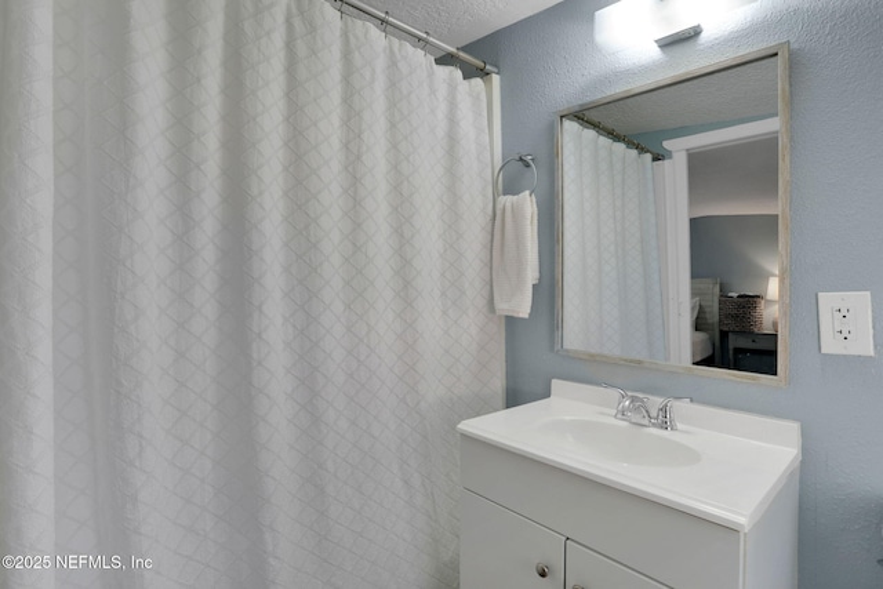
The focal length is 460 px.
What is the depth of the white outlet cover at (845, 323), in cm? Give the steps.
Endpoints: (845, 291), (845, 355)
Actual size ≈ 15.3 cm
Size in pixels = 355 − 291 = 64 px
Depth = focal length × actual size / size in pixels = 460 × 15.3 / 64 = 110.0 cm
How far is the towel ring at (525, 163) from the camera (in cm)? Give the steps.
Endpoints: (531, 154), (531, 193)
Actual size ≈ 15.1 cm
Size in pixels = 193 − 154 = 39 px
Depth = focal length × actual size / size in pixels = 460 × 15.1 / 39 = 178.1 cm
